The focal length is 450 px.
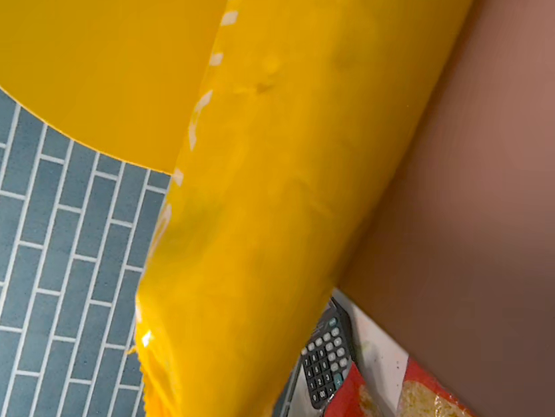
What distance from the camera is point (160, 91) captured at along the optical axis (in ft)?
0.451

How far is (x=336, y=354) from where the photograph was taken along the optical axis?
699mm

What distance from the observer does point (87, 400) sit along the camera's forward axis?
0.717 m

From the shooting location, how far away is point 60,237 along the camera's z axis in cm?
64.9

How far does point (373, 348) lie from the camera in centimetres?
67.0

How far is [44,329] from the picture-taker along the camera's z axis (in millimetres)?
665

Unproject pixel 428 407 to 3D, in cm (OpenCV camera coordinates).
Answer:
(15.3, 19.3, 51.6)

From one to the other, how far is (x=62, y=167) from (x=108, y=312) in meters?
0.230

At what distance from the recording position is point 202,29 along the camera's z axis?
13.4 cm

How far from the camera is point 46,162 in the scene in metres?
0.620

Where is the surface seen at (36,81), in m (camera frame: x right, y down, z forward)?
(-0.073, -0.036, 0.126)

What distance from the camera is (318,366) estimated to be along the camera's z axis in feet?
2.394

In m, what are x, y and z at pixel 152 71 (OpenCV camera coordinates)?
(-0.039, -0.040, 0.135)

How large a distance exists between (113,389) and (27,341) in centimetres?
16.1
